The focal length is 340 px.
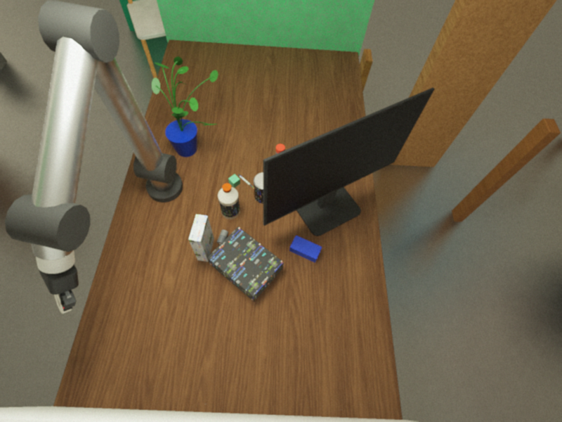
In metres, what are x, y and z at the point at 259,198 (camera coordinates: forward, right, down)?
(1.262, -0.080, -0.046)

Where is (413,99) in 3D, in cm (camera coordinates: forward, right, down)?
(95.4, 37.4, -31.4)

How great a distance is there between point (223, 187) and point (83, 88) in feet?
1.681

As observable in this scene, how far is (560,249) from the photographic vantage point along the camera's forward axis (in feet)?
6.914

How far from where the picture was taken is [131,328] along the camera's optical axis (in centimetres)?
105.2

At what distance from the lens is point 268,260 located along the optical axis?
3.671ft

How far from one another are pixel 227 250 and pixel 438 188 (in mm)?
1722

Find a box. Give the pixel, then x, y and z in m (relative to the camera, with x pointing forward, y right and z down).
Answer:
(305, 248), at (1.174, 0.084, 0.131)

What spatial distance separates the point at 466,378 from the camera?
172.1 centimetres

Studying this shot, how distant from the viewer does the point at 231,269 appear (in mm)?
1098

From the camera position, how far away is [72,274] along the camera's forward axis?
75.7cm

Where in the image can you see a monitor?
(336, 166)

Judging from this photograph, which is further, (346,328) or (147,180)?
(147,180)

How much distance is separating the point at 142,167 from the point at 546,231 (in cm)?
241.0

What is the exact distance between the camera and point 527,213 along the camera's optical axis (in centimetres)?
222.6

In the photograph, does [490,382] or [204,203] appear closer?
[204,203]

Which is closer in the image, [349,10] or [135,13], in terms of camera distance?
[349,10]

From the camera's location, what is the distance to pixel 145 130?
984mm

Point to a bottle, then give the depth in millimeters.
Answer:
(229, 202), 1154 millimeters

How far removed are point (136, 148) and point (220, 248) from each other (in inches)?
16.10
